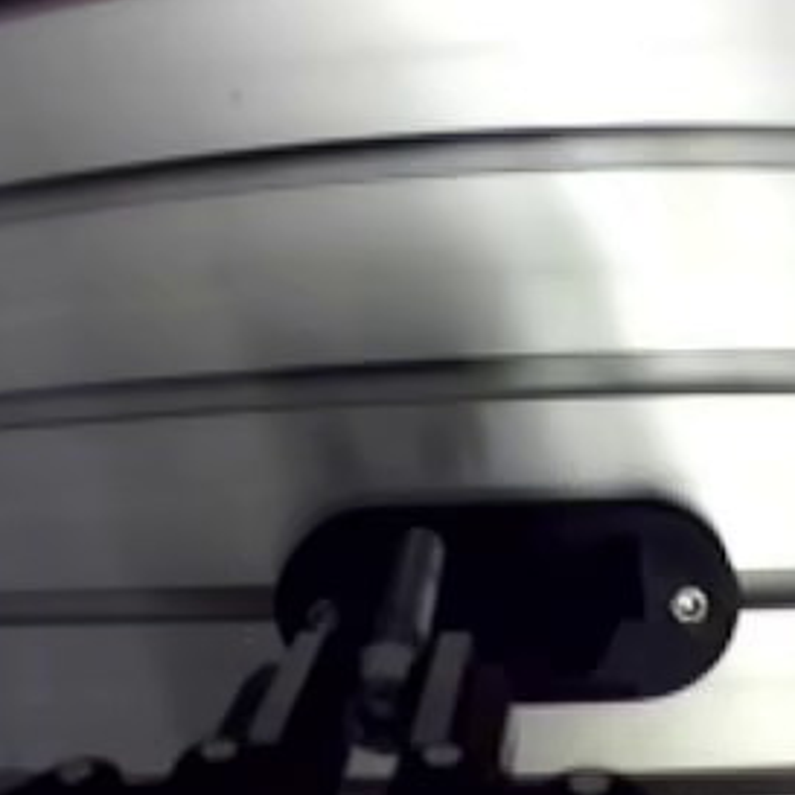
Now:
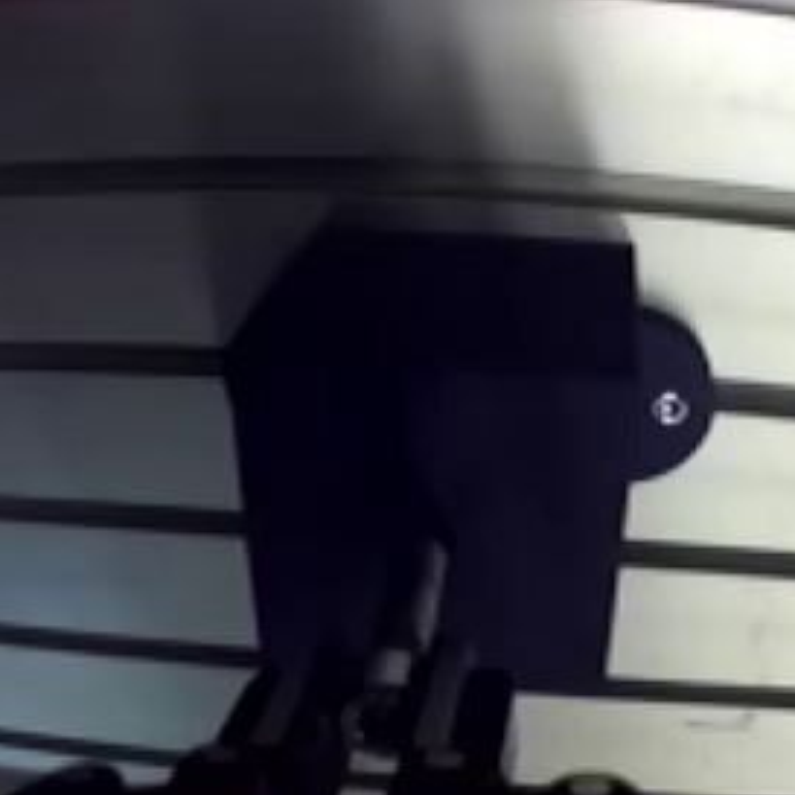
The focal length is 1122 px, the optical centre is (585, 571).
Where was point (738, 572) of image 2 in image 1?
out of view
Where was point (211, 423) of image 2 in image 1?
out of view
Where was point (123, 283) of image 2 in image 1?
out of view
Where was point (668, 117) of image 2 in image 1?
out of view
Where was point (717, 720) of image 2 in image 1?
out of view
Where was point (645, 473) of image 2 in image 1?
out of view
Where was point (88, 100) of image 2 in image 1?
out of view
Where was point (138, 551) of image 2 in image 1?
out of view
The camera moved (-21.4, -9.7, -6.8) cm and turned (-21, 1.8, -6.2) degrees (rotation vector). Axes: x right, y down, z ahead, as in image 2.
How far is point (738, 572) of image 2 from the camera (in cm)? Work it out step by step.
Match in image 1: out of view, so can't triangulate
Estimated depth ≈ 30.6 cm
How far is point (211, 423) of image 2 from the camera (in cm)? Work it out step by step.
Match in image 1: out of view, so can't triangulate
Estimated depth ≈ 27.9 cm
